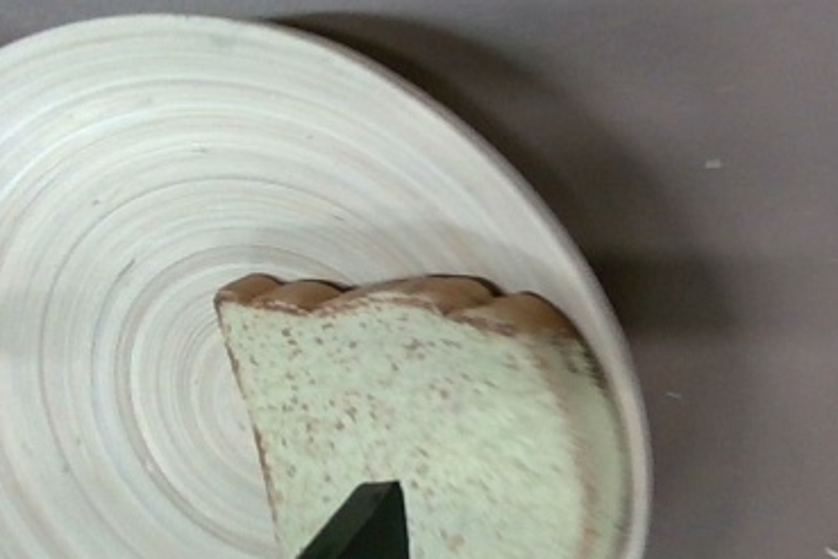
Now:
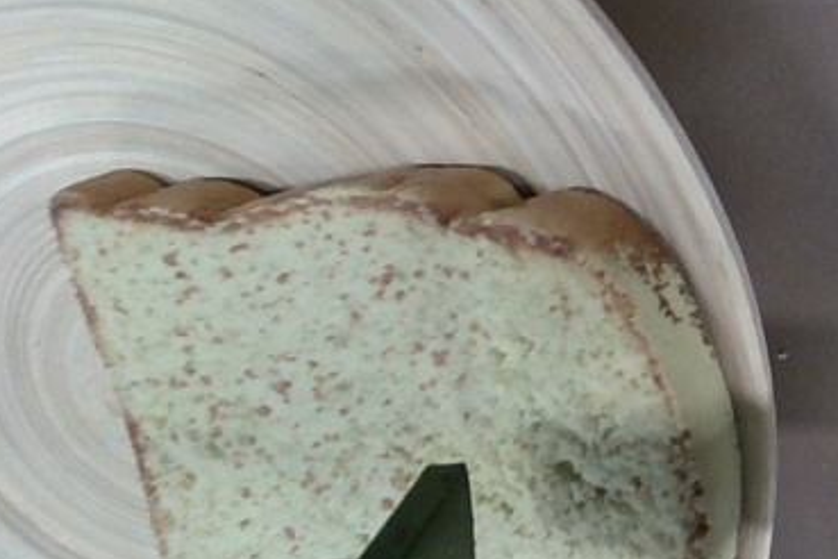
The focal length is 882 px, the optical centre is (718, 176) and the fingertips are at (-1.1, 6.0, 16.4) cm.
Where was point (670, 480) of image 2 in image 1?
[574, 468]
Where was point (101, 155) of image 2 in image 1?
[242, 264]
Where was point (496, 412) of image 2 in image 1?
[476, 426]
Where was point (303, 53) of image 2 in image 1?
[366, 208]
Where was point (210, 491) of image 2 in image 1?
[305, 478]
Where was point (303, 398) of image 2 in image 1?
[363, 418]
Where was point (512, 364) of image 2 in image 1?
[485, 398]
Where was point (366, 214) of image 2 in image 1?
[402, 308]
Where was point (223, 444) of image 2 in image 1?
[314, 447]
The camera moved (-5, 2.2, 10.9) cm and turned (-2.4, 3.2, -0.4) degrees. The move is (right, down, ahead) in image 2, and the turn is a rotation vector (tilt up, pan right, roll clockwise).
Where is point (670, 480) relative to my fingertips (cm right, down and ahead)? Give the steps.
Same point in image 1: (574, 468)
Lens distortion: small
With the camera's turn undone = (574, 468) rotated by (2.4, -3.2, 0.4) degrees = (523, 429)
Shift in x = 523 - 670 = -147 px
Pixels from centre = 523 - 718 = -195 px
Depth = (focal length * move right - pixels from centre * move ahead) / shift = (882 * (-5) - (-195) * 10.9) / (-147) = (-4410 - (-2125.5)) / (-147) = -2284.5 / (-147) = 15.5 cm
Right of the camera = (x - centre x) * depth / focal length = (670 - 718) * 15.5 / 882 = -0.8 cm
Down from the camera = (y - centre y) * depth / focal length = (480 - 176) * 15.5 / 882 = 5.3 cm
Offset = (right, down, depth) - fingertips = (-0.8, 5.3, 15.5) - (-1.1, 6.0, 16.4) = (0.3, -0.7, -0.9) cm
Would closing now pinch that exact spot? yes
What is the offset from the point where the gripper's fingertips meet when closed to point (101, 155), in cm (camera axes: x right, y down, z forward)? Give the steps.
Same point in image 1: (242, 264)
Lens distortion: small
With the camera's turn undone = (242, 264) rotated by (2.4, -3.2, 0.4) degrees = (178, 225)
Shift in x = 178 - 101 = 77 px
Pixels from centre = 178 - 718 = -540 px
Depth = (focal length * move right - pixels from centre * move ahead) / shift = (882 * (-5) - (-540) * 10.9) / 77 = (-4410 - (-5886)) / 77 = 1476 / 77 = 19.2 cm
Right of the camera ≈ -13.6 cm
Down from the camera ≈ -0.5 cm
Offset = (right, down, depth) - fingertips = (-13.6, -0.5, 19.2) - (-1.1, 6.0, 16.4) = (-12.5, -6.5, 2.8) cm
Would closing now pinch that exact spot? no
